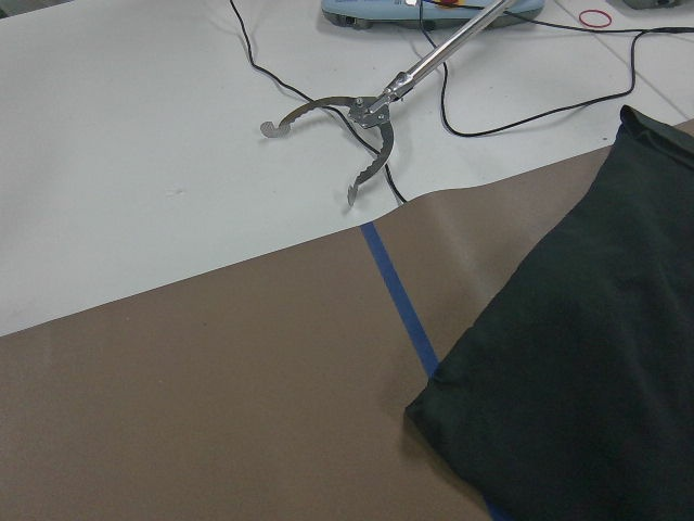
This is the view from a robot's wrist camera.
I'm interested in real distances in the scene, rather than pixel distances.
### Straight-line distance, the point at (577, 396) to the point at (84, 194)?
Roughly 52.9 centimeters.

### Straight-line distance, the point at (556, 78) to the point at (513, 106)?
Roughly 7.7 centimeters.

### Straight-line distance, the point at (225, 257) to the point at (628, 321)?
Roughly 35.1 centimeters.

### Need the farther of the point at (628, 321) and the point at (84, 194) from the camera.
The point at (84, 194).

